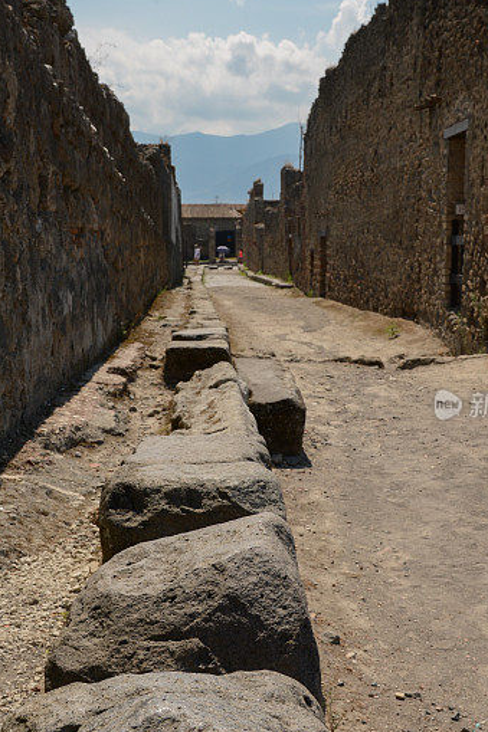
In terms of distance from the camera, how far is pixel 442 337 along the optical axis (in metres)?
10.0

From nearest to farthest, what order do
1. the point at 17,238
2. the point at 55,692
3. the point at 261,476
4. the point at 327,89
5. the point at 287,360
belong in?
the point at 55,692
the point at 261,476
the point at 17,238
the point at 287,360
the point at 327,89

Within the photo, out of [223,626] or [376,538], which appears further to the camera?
[376,538]

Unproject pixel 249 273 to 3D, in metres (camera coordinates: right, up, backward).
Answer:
(0.28, 4.09, -35.23)

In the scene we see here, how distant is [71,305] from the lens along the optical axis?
5568mm

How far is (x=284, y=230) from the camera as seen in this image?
28312mm

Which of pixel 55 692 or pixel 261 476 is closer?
pixel 55 692

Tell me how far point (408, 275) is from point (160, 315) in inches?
148

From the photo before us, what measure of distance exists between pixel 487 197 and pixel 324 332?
4060 mm

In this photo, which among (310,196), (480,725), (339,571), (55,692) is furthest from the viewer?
(310,196)

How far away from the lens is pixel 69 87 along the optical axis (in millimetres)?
6282

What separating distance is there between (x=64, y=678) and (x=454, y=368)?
6.46 meters

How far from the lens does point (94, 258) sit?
6773 mm

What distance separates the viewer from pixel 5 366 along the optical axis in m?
3.74

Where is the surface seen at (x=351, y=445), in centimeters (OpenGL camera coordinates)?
(73, -54, -527)

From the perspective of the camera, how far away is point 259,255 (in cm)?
3661

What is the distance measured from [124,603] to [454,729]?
101cm

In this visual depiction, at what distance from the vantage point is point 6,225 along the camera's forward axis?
152 inches

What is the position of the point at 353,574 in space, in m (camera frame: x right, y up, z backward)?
(0.45, -0.87, -3.20)

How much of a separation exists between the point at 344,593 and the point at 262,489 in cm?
72

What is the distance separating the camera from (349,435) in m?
5.54

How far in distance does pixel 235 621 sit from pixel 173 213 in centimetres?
2507

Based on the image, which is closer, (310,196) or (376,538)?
(376,538)
